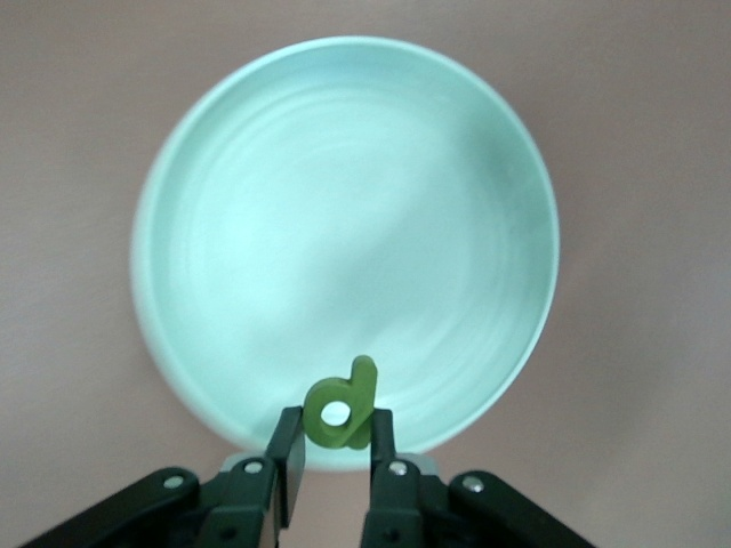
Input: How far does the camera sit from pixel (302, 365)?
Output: around 22.1cm
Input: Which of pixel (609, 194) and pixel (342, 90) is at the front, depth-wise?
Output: pixel (342, 90)
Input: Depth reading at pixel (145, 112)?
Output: around 19.4cm
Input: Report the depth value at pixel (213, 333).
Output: around 20.4cm
